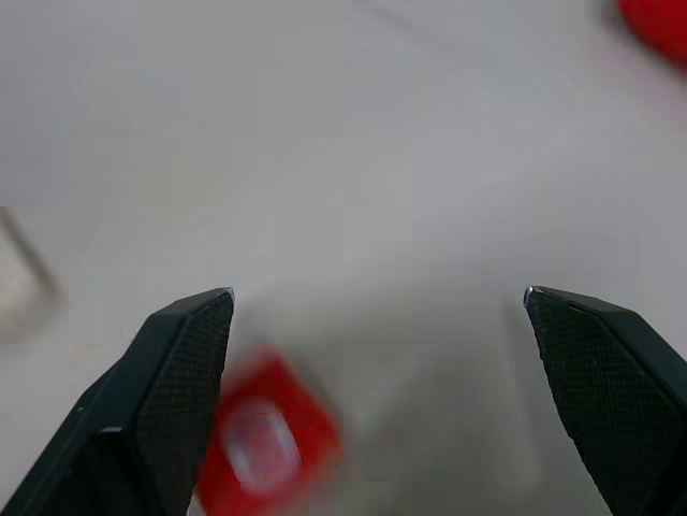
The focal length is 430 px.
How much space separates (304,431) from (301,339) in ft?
0.072

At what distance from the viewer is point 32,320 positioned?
107mm

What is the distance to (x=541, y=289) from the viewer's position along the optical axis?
0.095m

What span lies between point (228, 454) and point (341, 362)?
31 mm

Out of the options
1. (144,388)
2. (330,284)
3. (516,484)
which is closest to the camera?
(144,388)

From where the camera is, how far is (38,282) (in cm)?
11.4

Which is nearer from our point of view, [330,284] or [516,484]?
[516,484]

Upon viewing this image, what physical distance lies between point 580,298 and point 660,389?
0.029m

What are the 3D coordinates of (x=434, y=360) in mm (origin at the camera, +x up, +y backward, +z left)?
(-24, -101, -23)

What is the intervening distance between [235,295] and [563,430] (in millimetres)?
83

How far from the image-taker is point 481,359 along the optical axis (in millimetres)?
101

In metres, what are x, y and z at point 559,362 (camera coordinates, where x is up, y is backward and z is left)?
(-0.022, -0.087, -0.046)

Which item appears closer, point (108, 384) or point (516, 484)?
point (108, 384)

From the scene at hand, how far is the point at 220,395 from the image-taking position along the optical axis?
9.3 cm

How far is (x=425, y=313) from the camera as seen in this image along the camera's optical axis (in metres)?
0.108

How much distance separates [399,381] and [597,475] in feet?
0.135

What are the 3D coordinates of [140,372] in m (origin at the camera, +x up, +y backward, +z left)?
(-0.017, -0.062, 0.029)

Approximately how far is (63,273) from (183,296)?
0.037 meters

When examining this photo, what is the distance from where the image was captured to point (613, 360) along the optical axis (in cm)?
6.9

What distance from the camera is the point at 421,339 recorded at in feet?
0.341

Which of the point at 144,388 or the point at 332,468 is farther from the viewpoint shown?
the point at 332,468

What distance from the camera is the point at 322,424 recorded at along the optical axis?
9.2 centimetres

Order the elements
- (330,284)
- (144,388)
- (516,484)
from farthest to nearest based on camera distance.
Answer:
1. (330,284)
2. (516,484)
3. (144,388)
